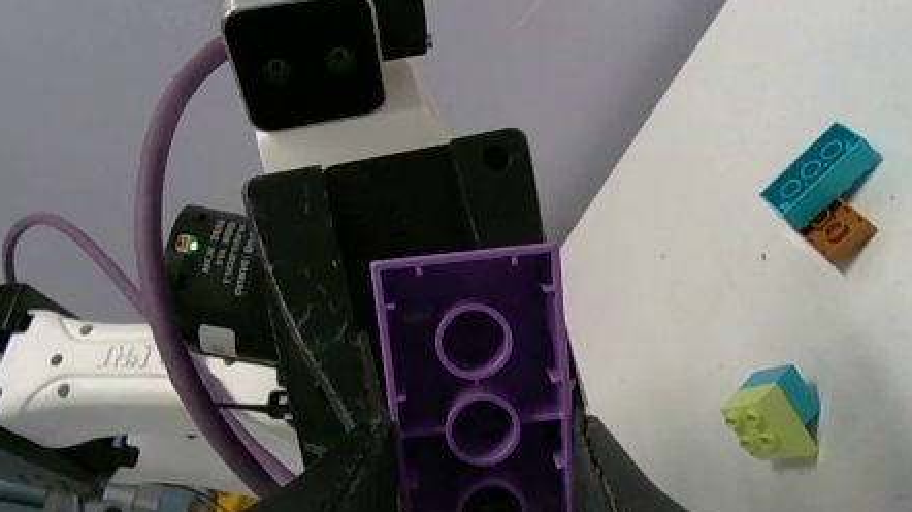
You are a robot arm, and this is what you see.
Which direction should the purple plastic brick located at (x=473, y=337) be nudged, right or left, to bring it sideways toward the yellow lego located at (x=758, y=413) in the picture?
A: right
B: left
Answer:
A
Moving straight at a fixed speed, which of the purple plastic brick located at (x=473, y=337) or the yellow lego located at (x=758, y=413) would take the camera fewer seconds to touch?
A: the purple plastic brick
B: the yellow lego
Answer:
A
